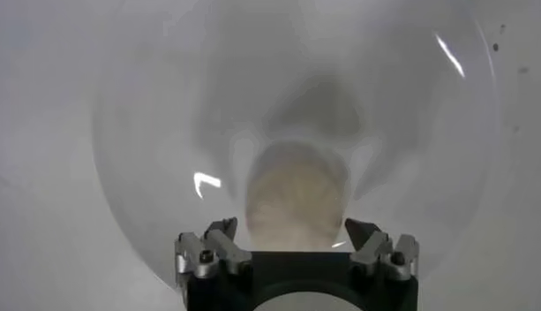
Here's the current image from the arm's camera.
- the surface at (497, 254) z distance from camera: 10.2 inches
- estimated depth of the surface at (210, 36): 9.0 inches
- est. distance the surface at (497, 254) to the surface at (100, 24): 15.8 inches
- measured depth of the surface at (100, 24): 9.3 inches
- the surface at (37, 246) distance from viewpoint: 10.2 inches
